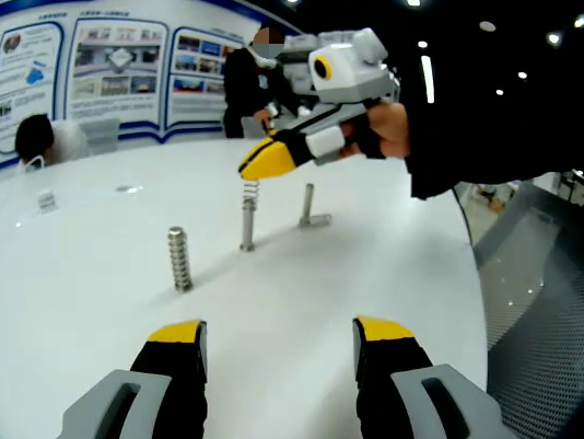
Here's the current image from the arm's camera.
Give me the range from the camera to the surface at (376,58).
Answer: ~17.4 cm
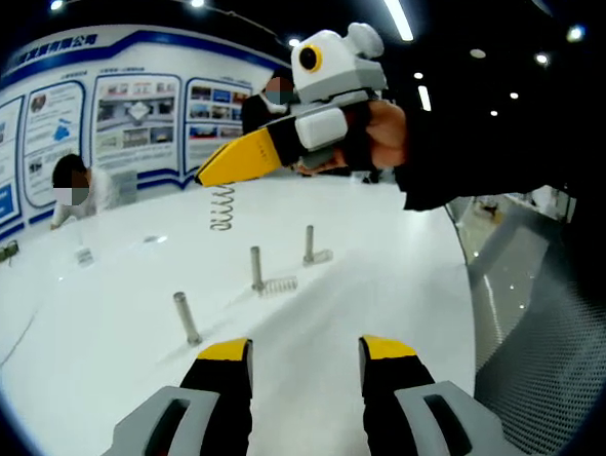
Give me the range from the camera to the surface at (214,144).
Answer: ~224.4 cm
